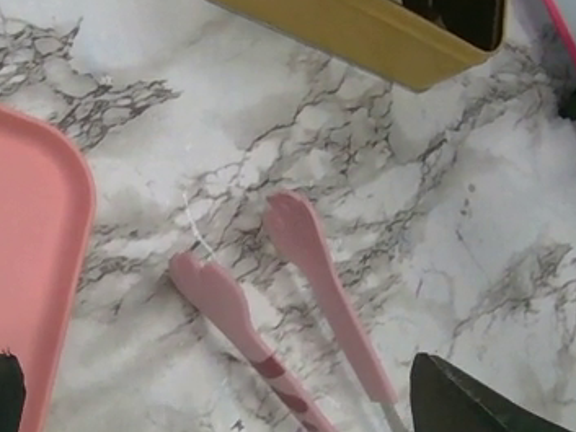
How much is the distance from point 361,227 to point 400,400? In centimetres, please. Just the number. 10.1
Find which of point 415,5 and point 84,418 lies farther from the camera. point 415,5
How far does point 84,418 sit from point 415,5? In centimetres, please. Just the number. 28.2
